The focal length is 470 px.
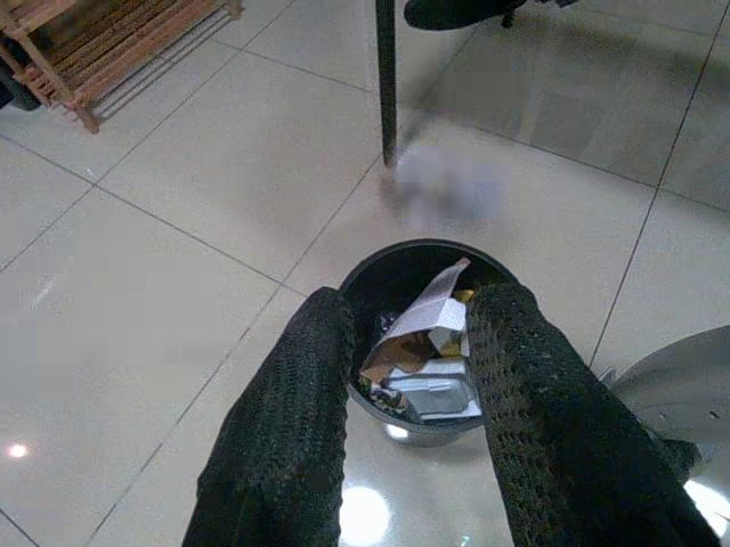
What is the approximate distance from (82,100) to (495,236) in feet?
3.019

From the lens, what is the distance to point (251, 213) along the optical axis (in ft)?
3.053

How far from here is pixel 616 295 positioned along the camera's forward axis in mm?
812

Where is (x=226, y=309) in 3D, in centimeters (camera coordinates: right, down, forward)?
(-25.8, 6.6, 84.0)

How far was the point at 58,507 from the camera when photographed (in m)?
0.703

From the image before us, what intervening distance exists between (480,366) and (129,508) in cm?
79.2

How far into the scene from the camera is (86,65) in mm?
1072

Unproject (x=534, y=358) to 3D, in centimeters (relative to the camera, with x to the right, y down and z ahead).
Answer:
(2.5, 1.3, 7.0)

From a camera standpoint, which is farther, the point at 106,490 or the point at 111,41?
the point at 111,41

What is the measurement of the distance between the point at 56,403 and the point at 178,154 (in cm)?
54.7

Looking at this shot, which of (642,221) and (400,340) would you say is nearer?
(400,340)

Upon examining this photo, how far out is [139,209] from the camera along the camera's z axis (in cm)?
95.3

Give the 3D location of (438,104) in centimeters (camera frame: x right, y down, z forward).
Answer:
(15.5, -37.8, 103.9)

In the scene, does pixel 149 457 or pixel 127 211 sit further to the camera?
pixel 127 211

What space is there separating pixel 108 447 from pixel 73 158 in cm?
65.1

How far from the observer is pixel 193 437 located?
0.740m

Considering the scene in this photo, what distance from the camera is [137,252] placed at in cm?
90.6

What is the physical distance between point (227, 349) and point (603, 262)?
68.9cm

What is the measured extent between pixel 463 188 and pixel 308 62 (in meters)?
0.522

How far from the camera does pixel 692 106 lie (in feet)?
3.239

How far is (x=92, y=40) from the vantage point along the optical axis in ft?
3.592
